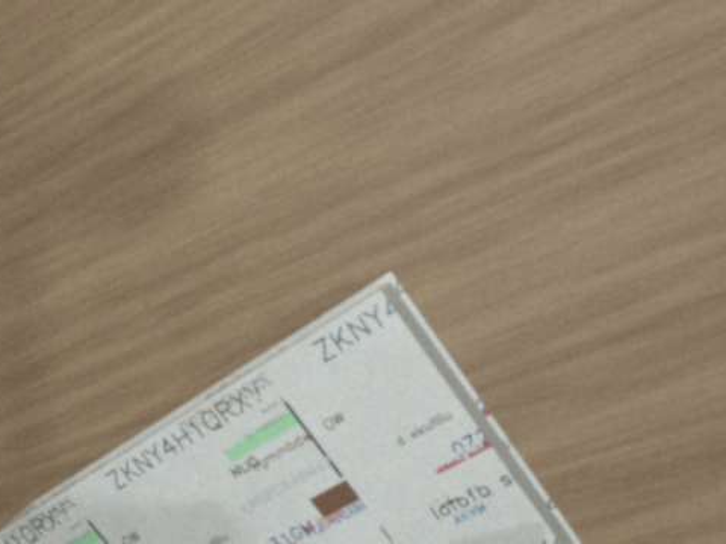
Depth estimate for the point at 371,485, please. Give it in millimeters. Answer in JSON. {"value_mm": 159}
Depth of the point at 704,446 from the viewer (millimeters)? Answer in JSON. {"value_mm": 156}
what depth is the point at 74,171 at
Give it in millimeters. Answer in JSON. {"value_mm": 170}
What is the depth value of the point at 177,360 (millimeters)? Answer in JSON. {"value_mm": 181}
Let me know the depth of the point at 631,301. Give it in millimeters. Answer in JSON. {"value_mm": 150}
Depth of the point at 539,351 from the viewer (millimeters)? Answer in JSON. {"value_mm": 158}
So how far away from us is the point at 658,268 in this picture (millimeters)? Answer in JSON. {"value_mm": 146}
